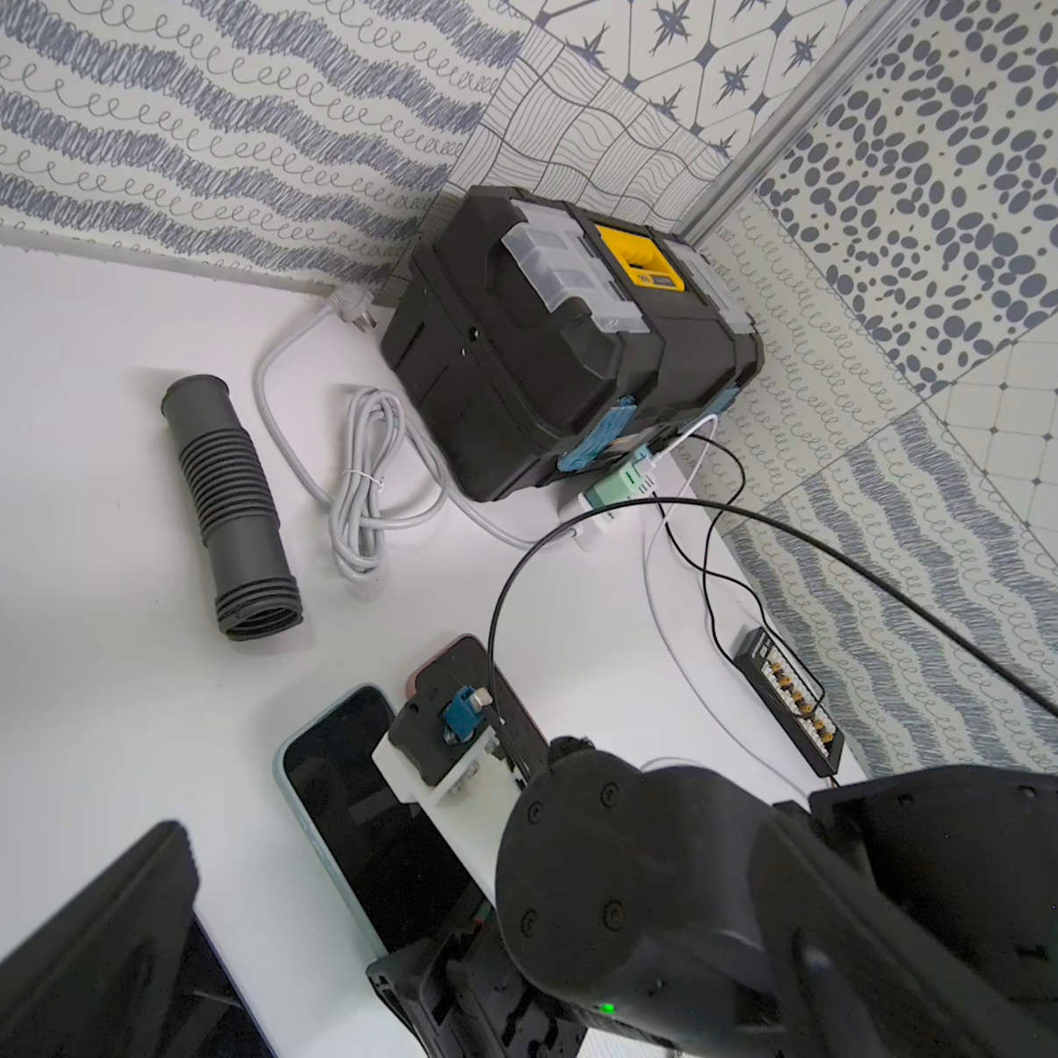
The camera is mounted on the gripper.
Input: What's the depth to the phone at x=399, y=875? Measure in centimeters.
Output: 32.9
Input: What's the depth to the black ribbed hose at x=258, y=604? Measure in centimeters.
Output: 33.3
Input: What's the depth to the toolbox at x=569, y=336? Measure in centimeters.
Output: 43.2
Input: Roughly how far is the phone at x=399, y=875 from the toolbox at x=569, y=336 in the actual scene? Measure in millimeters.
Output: 344
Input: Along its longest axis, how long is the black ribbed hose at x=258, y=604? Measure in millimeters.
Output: 166
